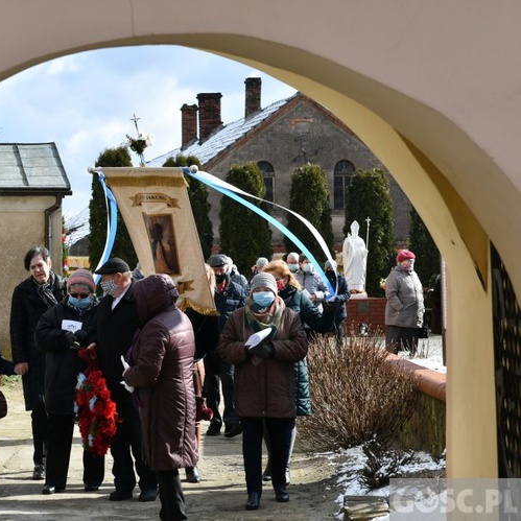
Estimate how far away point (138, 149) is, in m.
12.609
